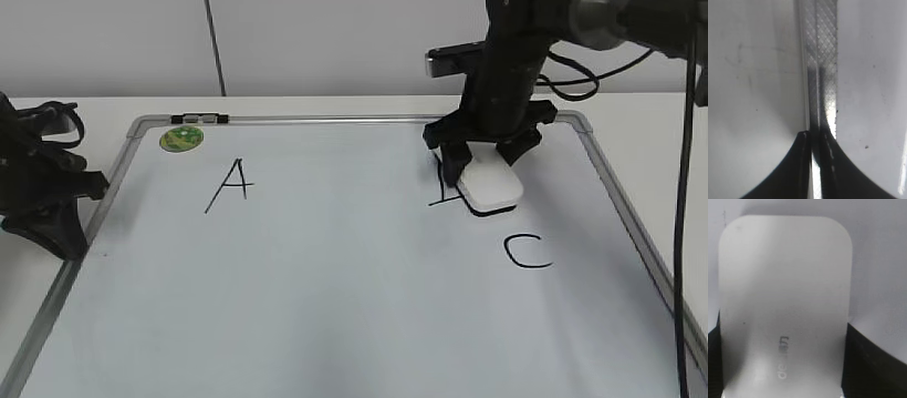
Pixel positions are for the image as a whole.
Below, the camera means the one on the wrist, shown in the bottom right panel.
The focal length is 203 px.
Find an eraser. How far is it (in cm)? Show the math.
Pixel: (783, 302)
Opposite edges: (720, 306), (848, 306)
Apparent size = 848 - 720 = 128 px
Real size ~ 6.2 cm
Distance from the camera = focal length * real size / apparent size = 203 * 6.2 / 128 = 9.8 cm
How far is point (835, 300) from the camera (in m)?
0.098
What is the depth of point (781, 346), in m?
0.101
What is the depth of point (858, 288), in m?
0.119
